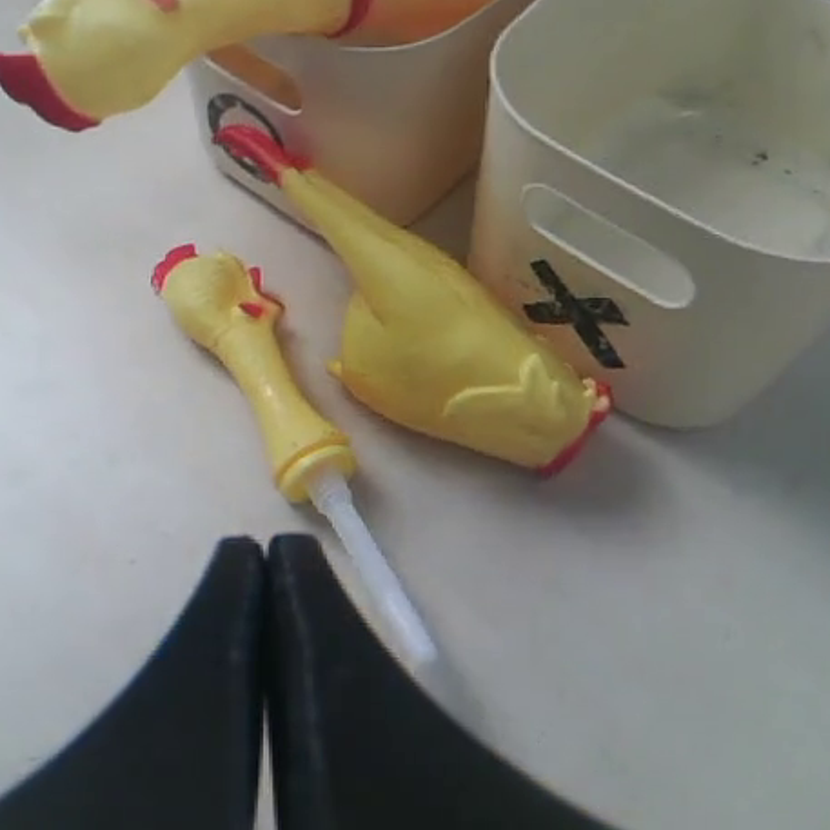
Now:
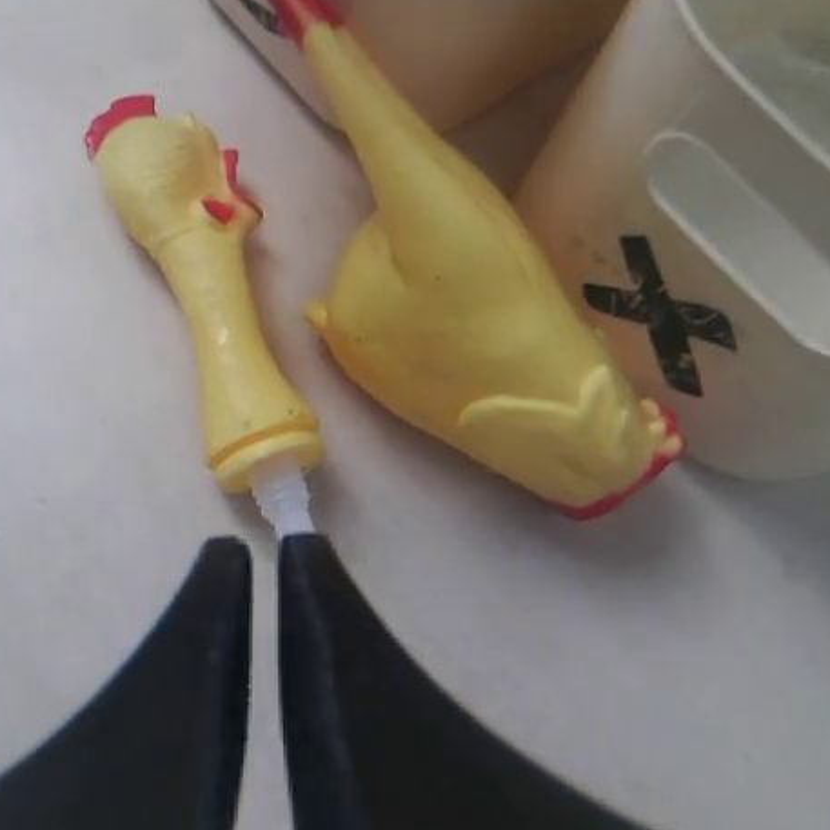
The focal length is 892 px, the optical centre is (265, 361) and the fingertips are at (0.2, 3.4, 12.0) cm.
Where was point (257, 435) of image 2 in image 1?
[303, 451]
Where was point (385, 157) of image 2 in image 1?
[348, 243]
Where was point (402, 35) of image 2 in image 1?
[351, 164]
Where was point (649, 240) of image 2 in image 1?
[547, 261]
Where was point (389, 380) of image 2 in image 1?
[391, 398]
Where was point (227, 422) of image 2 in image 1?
[281, 446]
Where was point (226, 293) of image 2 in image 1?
[266, 363]
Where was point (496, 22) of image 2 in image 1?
[412, 140]
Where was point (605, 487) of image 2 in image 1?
[560, 443]
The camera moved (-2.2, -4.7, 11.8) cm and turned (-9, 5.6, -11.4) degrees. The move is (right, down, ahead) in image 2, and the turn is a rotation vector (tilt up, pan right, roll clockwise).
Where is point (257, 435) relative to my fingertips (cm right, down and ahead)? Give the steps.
Same point in image 1: (303, 451)
Lens distortion: small
With the camera's turn undone = (303, 451) rotated by (9, -5.6, 11.4) degrees = (212, 308)
Parallax in y = 308 - 435 = -127 px
Pixels from centre = 308 - 361 = -53 px
Depth = (focal length * move down - pixels from centre * move ahead) / parallax = (892 * (-4.7) - (-53) * 11.8) / (-127) = (-4192.4 - (-625.4)) / (-127) = -3567 / (-127) = 28.1 cm
Right of the camera = (x - centre x) * depth / focal length = (257 - 265) * 28.1 / 892 = -0.3 cm
Down from the camera = (y - centre y) * depth / focal length = (435 - 361) * 28.1 / 892 = 2.3 cm
Offset = (right, down, depth) - fingertips = (-0.3, 2.3, 28.1) - (0.2, 3.4, 12.0) = (-0.5, -1.1, 16.1) cm
Is that point where the fingertips would close? no
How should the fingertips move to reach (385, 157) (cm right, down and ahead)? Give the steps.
Same point in image 1: (348, 243)
Lens distortion: small
With the camera's turn undone = (348, 243) rotated by (9, -5.6, 11.4) degrees = (299, 109)
Parallax in x = 299 - 385 = -86 px
Pixels from centre = 299 - 265 = 34 px
Depth = (focal length * move right - pixels from centre * move ahead) / parallax = (892 * (-2.2) - 34 * 11.8) / (-86) = (-1962.4 - 401.2) / (-86) = -2363.6 / (-86) = 27.5 cm
Right of the camera = (x - centre x) * depth / focal length = (385 - 265) * 27.5 / 892 = 3.7 cm
Down from the camera = (y - centre y) * depth / focal length = (157 - 361) * 27.5 / 892 = -6.3 cm
Offset = (right, down, depth) - fingertips = (3.7, -6.3, 27.5) - (0.2, 3.4, 12.0) = (3.5, -9.7, 15.5) cm
Is that point where the fingertips would close? no
